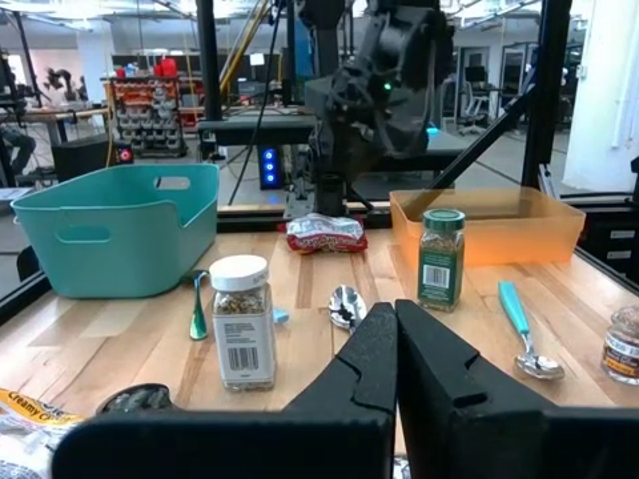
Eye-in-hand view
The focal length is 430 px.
the spice jar seen at column 242, row 310 grasp width: 1.8 inches
the spice jar seen at column 242, row 310 length: 4.4 inches
Euclidean the spice jar seen at column 242, row 310–the teal handle seen at column 511, row 304: 11.4 inches
